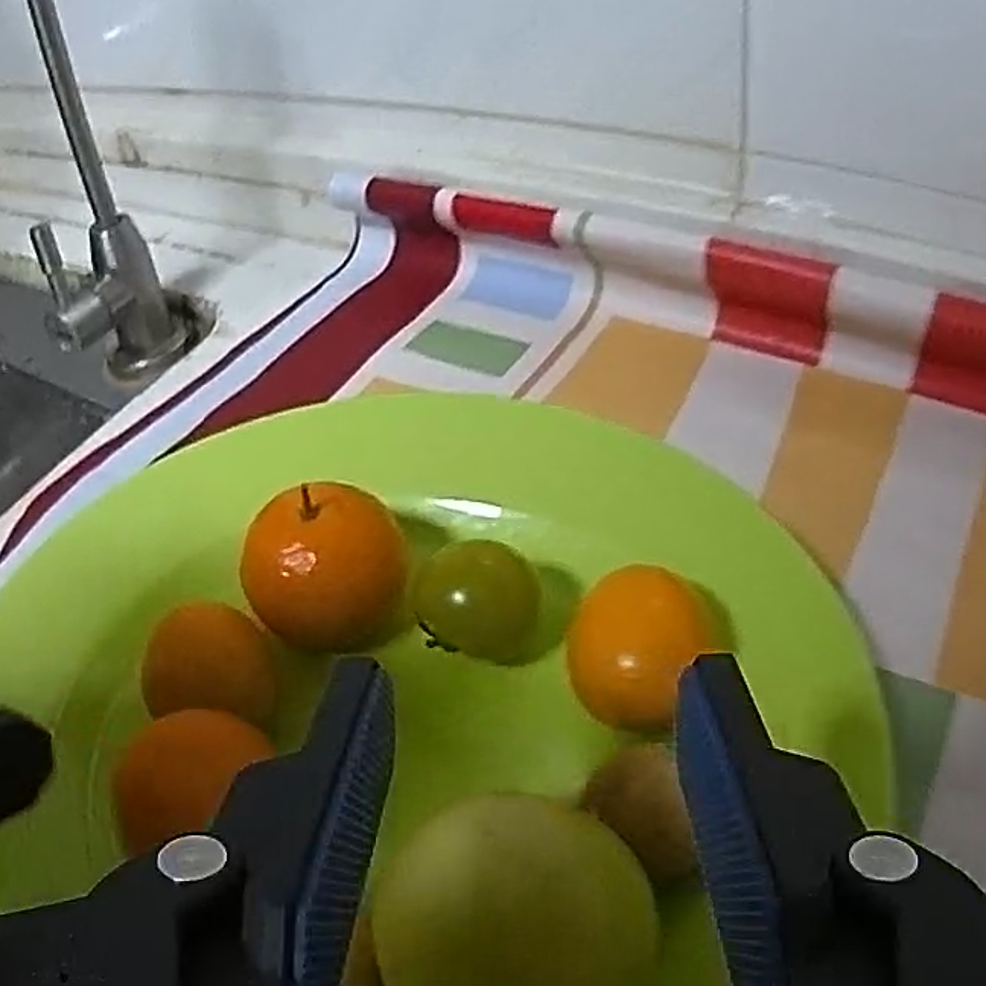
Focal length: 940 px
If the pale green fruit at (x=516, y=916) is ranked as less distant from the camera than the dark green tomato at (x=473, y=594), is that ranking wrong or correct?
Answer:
Correct.
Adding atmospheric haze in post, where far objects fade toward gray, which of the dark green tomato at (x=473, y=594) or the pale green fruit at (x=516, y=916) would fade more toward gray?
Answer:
The dark green tomato.
